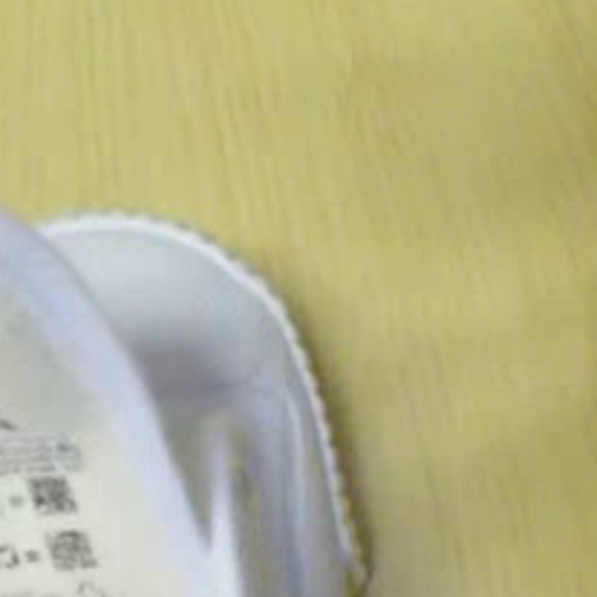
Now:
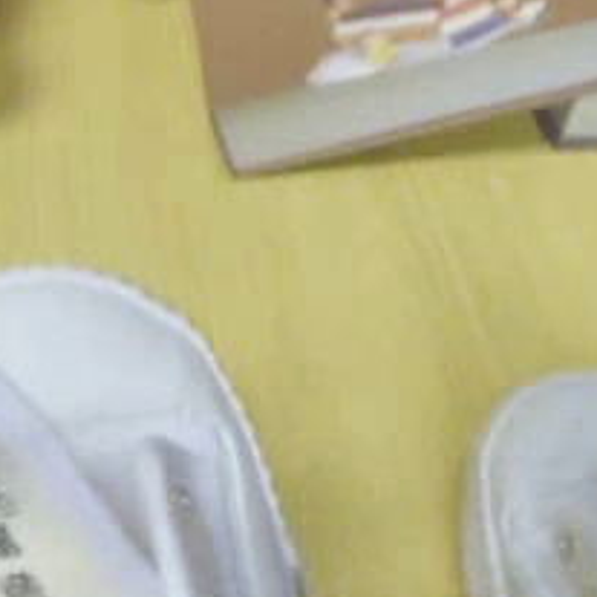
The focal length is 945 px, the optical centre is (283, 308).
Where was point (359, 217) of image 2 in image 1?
out of view
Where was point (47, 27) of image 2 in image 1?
out of view
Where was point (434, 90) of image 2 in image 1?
out of view
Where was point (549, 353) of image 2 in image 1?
out of view
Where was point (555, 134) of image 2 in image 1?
out of view
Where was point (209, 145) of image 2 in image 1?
out of view
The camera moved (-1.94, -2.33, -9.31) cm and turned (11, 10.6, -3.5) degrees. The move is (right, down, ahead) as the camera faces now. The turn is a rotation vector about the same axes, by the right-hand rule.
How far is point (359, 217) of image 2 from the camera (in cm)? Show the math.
Same point in image 1: out of view, so can't triangulate
Depth by eye ~ 34.7 cm
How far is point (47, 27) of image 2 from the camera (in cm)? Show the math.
Same point in image 1: out of view, so can't triangulate
Depth by eye ~ 39.4 cm
